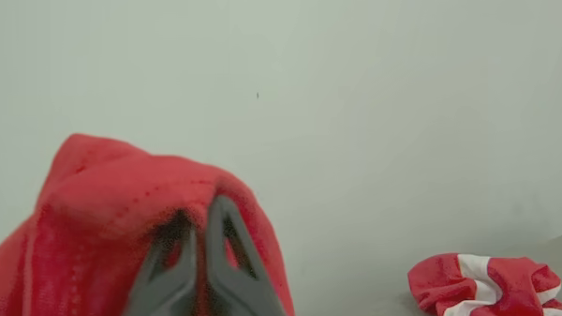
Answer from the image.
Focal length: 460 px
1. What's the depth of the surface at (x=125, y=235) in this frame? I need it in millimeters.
~84 mm.
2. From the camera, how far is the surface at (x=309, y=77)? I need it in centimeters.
~77.3 cm.
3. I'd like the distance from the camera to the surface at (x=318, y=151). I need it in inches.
~32.7 in.
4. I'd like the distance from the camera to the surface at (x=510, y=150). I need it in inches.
~49.0 in.
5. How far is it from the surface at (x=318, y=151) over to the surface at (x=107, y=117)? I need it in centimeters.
~39.1 cm.
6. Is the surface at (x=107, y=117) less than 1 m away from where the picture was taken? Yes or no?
Yes.
